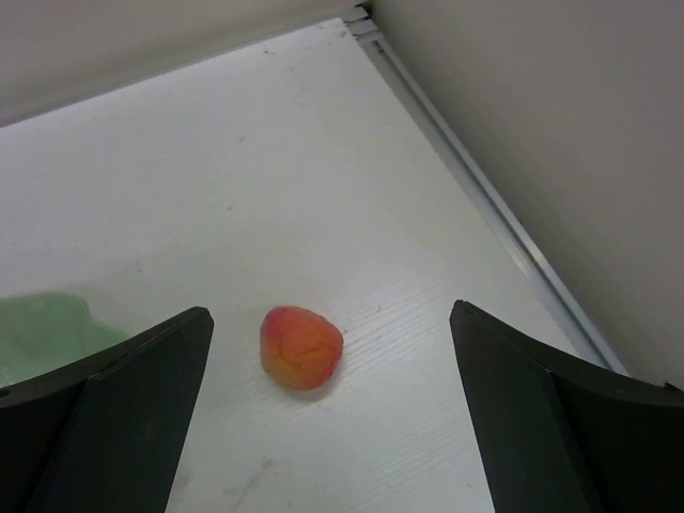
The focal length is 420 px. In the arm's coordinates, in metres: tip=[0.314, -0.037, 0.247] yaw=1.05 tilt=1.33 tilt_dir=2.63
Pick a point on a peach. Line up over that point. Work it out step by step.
Peach: at (302, 344)
Spot straight below the gripper: (347, 403)
Gap right in the image: about -0.031 m
Gap up in the image: about 0.034 m
Image right, in the arm's axes = (cos(yaw), sin(yaw)) = (cos(1.05), sin(1.05)) = (0.498, 0.867)
Image up, in the arm's axes = (-sin(yaw), cos(yaw)) = (-0.867, 0.498)
Move = gap right * image right + gap up * image up = -0.031 * (0.498, 0.867) + 0.034 * (-0.867, 0.498) = (-0.045, -0.010) m
Target = tip + move = (0.314, -0.037) + (-0.045, -0.010) = (0.269, -0.047) m
Distance to move = sqrt((-0.045)^2 + (-0.010)^2) = 0.046 m
Lined up before the move (within 0.02 m)? 0.046 >= 0.02, so no
